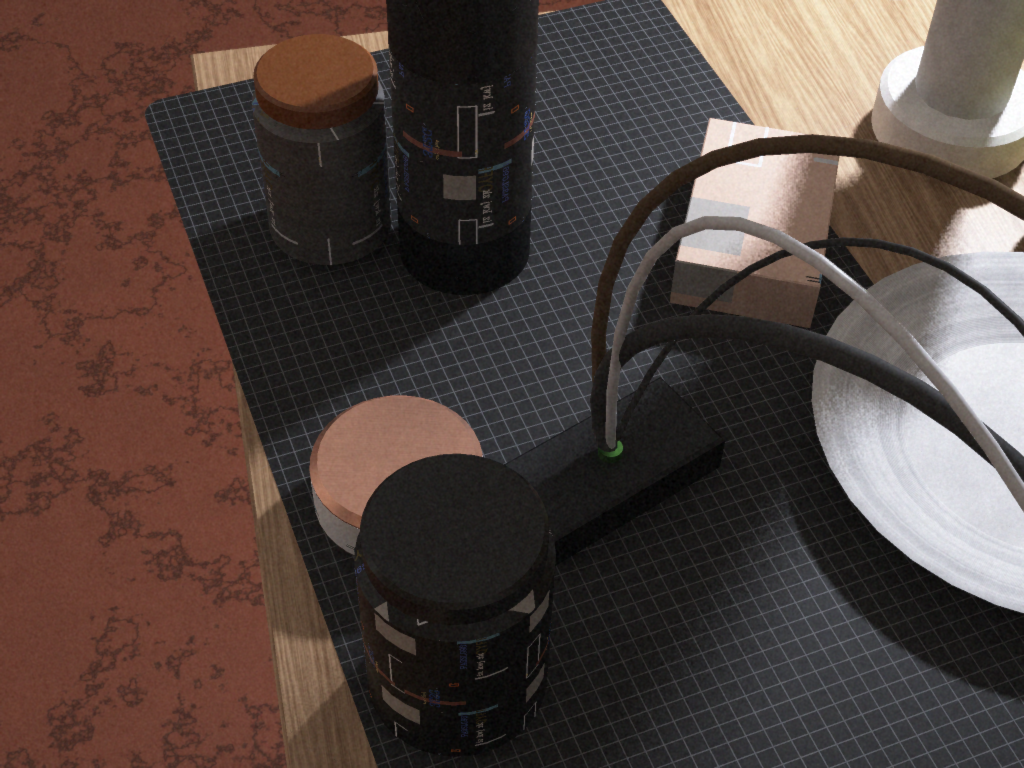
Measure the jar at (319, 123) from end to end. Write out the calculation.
Physical size ≈ 12.8 cm
Opposite edges: (314, 34), (327, 264)
Size in pixels = sqrt((327 - 314)^2 + (264 - 34)^2) = 230 px
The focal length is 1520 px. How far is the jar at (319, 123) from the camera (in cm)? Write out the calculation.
Distance = focal length * physical size / size in pixels = 1520 * 12.8 / 230 = 84.6 cm
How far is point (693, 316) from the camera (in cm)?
65.0
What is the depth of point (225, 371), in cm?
187.2
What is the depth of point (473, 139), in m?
0.77
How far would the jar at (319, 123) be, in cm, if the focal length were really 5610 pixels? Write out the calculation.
Distance = focal length * physical size / size in pixels = 5610 * 12.8 / 230 = 312.2 cm
